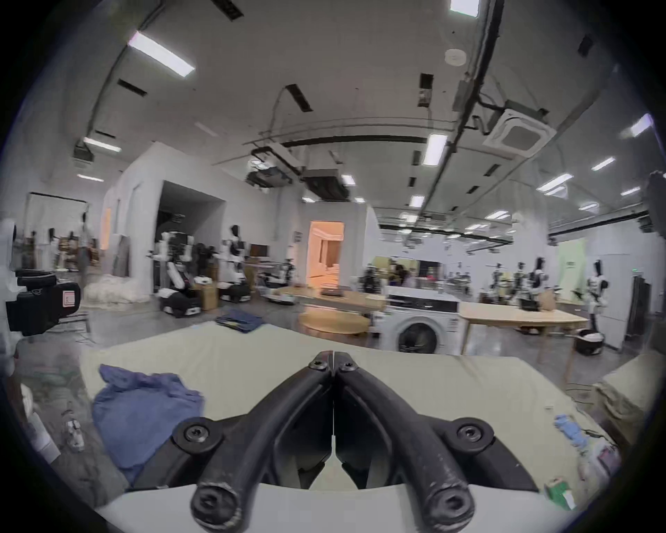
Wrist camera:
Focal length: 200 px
the spot at (269,206) depth (from camera): 6.36 meters.
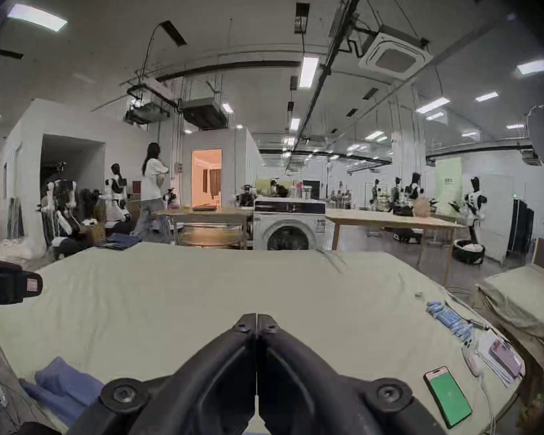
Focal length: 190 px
the spot at (179,295) depth (from camera): 0.57 meters.
